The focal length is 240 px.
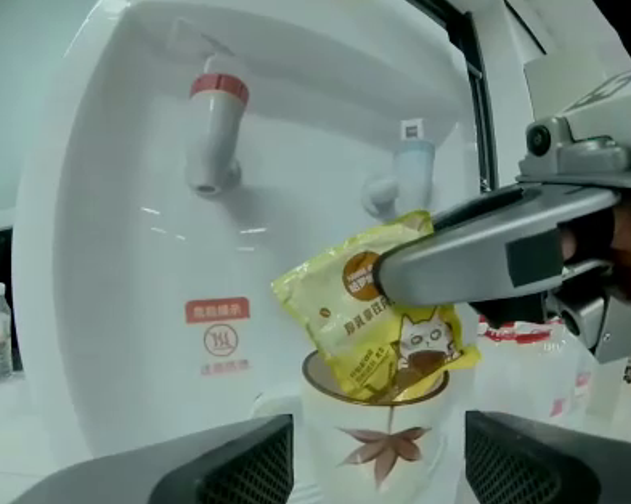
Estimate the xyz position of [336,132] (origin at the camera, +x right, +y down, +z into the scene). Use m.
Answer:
(0.012, -0.090, 0.179)

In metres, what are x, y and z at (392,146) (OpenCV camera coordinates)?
(0.060, -0.089, 0.192)

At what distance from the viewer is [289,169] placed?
170 mm

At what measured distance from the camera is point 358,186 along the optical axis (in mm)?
183

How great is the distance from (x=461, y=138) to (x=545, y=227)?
0.500 feet

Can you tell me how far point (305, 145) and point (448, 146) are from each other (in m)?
0.131

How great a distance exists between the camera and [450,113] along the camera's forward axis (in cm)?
19.2

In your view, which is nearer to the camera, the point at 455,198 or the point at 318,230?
the point at 318,230

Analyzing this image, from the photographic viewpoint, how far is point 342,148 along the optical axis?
7.11 inches

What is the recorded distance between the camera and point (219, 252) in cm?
15.3

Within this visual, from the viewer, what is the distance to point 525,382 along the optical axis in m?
0.345

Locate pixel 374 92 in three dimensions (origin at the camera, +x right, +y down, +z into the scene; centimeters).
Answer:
(4.0, -12.9, 17.8)

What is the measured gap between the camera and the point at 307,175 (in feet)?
0.568

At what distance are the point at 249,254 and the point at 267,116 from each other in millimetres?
94

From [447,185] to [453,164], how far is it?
0.074 ft

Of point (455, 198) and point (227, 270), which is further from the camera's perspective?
point (455, 198)

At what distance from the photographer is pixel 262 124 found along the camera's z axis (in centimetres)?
16.5

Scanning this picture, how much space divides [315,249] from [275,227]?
3.1 cm

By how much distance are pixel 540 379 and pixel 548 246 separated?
57.3 centimetres

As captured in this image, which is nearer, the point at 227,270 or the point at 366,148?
the point at 227,270

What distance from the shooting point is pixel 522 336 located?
38.5 cm
